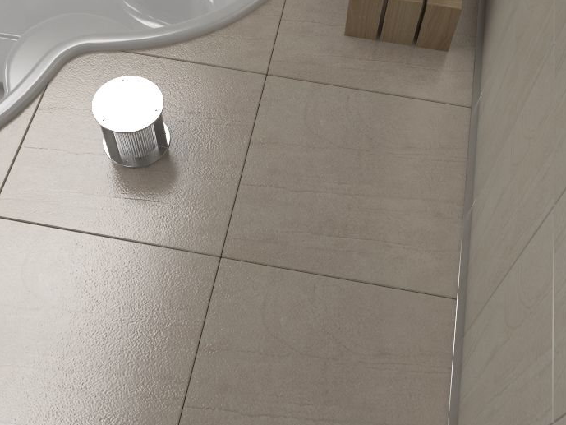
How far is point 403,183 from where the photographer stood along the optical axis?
63.5 inches

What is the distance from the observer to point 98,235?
1528mm

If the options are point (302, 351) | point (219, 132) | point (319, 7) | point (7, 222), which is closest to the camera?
point (302, 351)

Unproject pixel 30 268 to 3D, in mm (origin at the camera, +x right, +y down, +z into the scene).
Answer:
(-514, 114, 1480)

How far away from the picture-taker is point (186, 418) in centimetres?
134

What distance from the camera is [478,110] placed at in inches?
67.6

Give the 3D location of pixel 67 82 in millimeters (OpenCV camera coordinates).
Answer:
(-508, -306, 1726)

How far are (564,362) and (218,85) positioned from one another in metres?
1.12

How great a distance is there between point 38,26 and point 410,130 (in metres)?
0.98

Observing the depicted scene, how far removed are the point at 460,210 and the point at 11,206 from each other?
3.16ft

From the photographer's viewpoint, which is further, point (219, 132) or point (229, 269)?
point (219, 132)

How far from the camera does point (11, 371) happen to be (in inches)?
54.0

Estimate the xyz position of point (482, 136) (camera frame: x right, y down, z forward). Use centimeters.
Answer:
(44, -17, 161)

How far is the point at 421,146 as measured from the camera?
5.46 ft

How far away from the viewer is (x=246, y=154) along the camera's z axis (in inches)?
65.1

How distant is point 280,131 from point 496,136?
0.48 m

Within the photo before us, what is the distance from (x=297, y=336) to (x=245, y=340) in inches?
4.1

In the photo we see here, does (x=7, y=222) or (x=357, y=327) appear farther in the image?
(x=7, y=222)

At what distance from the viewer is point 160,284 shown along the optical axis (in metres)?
1.47

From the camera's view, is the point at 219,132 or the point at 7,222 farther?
the point at 219,132

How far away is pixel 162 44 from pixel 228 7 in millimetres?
195

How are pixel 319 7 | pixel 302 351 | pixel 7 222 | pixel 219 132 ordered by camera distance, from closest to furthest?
1. pixel 302 351
2. pixel 7 222
3. pixel 219 132
4. pixel 319 7

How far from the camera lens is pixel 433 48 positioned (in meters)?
1.81
